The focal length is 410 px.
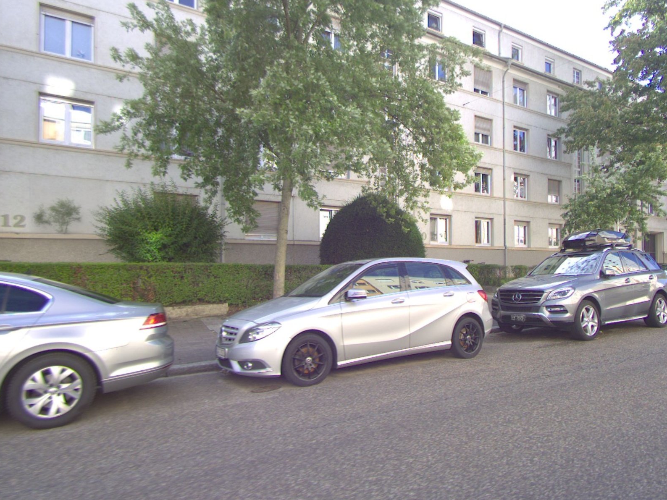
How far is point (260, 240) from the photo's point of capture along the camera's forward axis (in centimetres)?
1841

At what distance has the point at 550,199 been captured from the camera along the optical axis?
95.1 feet

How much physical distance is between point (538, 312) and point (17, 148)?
16692mm

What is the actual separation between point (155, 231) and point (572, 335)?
10.9 meters

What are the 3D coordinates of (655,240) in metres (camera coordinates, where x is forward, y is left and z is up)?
(35.48, -29.08, 0.81)

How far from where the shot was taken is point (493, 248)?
25.4 meters

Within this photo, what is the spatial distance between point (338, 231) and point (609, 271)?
8650 millimetres

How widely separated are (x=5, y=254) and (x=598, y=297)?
17372 millimetres

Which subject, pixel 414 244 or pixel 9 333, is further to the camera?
pixel 414 244

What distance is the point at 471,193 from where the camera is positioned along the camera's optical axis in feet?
80.6

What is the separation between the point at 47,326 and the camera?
3.95 metres

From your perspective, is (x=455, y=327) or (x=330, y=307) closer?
(x=330, y=307)

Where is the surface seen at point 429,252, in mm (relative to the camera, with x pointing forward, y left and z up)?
(22866, -5399, -148)

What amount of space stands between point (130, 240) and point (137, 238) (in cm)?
21

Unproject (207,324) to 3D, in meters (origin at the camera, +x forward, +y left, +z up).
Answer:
(9.72, 2.87, -1.65)

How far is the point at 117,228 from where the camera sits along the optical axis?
37.7 feet

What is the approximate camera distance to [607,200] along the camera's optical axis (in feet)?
57.3

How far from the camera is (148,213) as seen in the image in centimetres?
1169

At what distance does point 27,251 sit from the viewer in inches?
580

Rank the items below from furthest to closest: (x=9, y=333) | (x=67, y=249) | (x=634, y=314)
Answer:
(x=67, y=249) > (x=634, y=314) > (x=9, y=333)

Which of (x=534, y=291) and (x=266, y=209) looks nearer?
(x=534, y=291)

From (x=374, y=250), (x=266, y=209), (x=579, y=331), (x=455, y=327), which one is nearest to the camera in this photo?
(x=455, y=327)

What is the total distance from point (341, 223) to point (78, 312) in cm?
1096
